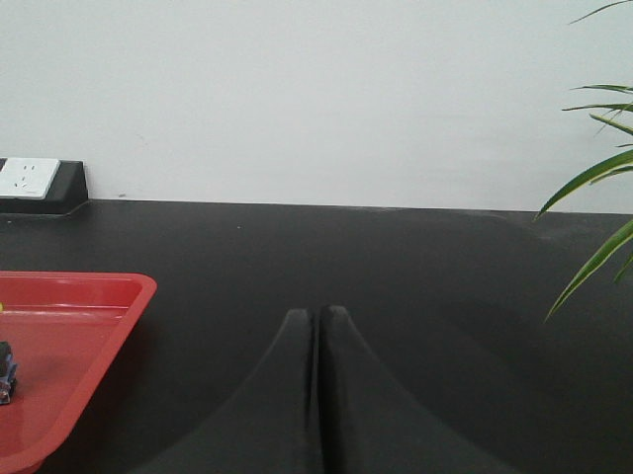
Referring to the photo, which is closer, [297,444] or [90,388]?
[297,444]

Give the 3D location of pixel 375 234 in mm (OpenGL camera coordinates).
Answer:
(91, -20, -748)

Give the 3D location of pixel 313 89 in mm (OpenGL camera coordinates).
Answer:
(-5, 219, -812)

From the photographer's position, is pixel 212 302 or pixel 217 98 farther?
pixel 217 98

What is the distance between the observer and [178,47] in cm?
78.7

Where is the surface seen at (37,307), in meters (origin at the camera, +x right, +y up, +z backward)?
(-0.287, -0.089, -0.508)

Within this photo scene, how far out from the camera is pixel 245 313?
516 mm

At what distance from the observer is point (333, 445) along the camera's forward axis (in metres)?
0.080

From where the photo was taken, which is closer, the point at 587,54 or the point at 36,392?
the point at 36,392

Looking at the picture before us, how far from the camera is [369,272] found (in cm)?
62.2

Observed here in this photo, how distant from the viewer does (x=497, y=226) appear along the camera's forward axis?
2.614 feet

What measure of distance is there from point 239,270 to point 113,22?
46.3 cm

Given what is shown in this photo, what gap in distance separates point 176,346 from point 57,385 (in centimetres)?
10.0

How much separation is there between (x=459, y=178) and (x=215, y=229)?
0.436m

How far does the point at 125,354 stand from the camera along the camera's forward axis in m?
0.440

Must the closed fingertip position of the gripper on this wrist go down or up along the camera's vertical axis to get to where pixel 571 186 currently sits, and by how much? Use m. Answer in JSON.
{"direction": "up", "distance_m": 0.069}

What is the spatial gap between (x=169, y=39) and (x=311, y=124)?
0.261 meters

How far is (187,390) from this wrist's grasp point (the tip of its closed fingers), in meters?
0.313

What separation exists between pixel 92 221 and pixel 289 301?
1.297ft

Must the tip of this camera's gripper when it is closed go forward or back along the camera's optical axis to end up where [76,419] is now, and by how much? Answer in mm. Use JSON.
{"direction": "forward", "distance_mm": 197}

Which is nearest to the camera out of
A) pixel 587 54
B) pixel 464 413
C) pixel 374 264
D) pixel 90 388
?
pixel 90 388

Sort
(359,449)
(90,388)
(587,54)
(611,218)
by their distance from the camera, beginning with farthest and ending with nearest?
(611,218) → (587,54) → (90,388) → (359,449)

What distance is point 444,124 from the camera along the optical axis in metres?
0.836

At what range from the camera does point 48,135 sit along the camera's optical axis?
836 millimetres

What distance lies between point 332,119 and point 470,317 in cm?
43.4

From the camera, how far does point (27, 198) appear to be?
777 millimetres

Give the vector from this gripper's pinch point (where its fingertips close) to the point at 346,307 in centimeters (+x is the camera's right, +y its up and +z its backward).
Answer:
(3.4, -6.5, -41.5)
